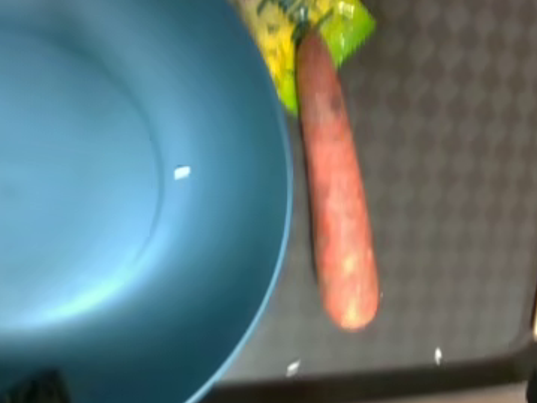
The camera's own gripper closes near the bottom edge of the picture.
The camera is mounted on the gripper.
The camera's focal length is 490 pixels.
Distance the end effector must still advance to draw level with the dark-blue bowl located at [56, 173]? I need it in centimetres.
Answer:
about 11.1 cm
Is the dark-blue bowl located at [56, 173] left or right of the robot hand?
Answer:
left
